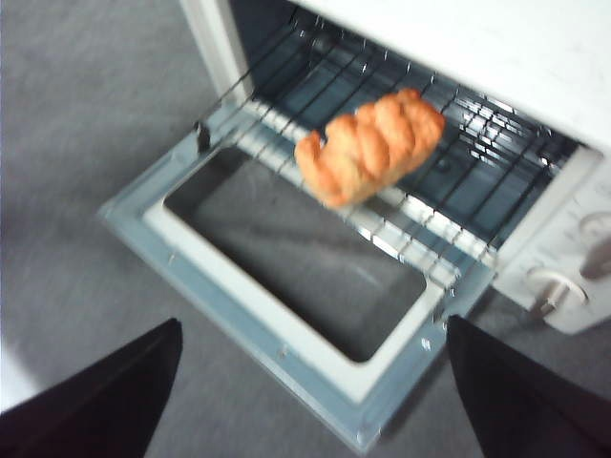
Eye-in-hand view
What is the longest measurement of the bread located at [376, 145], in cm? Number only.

10.0

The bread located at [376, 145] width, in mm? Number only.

57

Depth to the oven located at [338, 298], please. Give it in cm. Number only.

36.8

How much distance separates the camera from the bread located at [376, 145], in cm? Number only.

28.5

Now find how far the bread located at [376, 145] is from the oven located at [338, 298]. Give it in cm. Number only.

14.3

